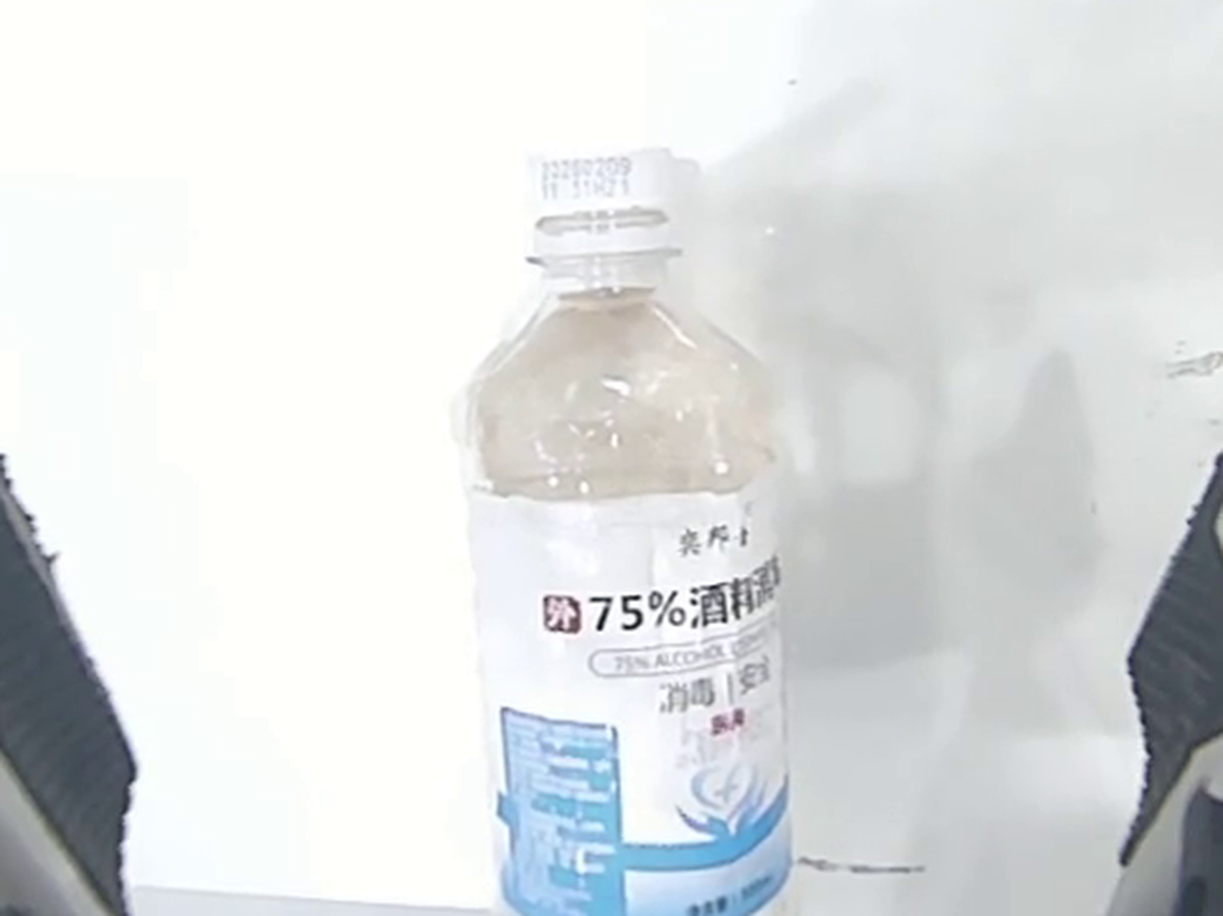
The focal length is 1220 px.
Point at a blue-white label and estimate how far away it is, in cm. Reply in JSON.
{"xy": [629, 629], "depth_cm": 21.5}
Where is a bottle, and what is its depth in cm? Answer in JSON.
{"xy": [616, 433], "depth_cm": 21.5}
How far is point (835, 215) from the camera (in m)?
0.273
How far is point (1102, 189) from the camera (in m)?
0.268
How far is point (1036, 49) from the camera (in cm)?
26.3
